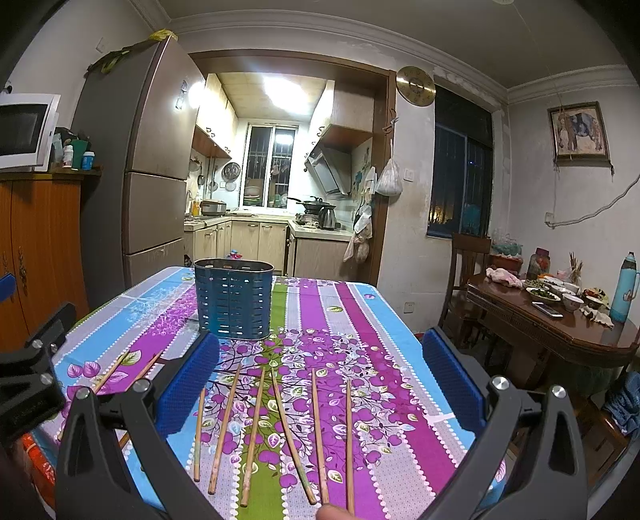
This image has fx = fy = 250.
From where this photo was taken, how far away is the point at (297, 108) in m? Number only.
2.80
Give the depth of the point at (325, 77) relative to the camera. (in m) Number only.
1.55
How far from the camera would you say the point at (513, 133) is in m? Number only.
1.61
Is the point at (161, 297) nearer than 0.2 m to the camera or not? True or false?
false
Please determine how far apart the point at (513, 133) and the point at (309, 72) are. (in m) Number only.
2.01
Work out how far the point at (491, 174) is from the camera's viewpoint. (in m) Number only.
1.86
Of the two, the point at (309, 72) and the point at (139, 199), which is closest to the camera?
point at (139, 199)
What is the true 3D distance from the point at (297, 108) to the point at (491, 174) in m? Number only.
2.51
